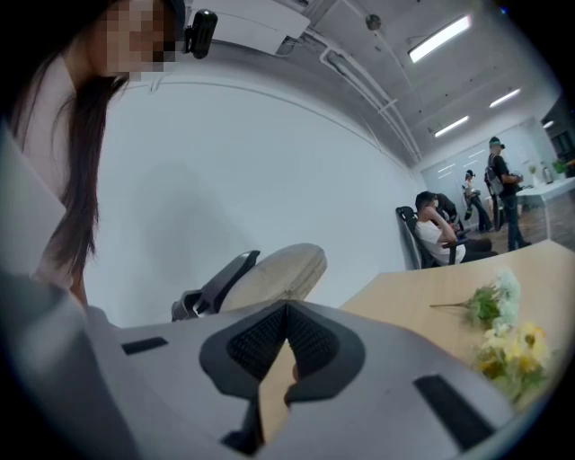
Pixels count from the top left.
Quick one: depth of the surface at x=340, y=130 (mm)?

About 1120 millimeters.

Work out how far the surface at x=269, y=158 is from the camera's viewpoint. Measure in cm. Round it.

It's about 58 centimeters away.

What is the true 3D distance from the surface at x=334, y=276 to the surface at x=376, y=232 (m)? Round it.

Straight line: 0.57 meters.

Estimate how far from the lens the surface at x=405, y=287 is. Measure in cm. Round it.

47 centimeters, roughly.

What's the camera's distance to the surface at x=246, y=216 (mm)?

462 millimeters, roughly.

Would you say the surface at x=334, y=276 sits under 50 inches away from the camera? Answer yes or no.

Yes.

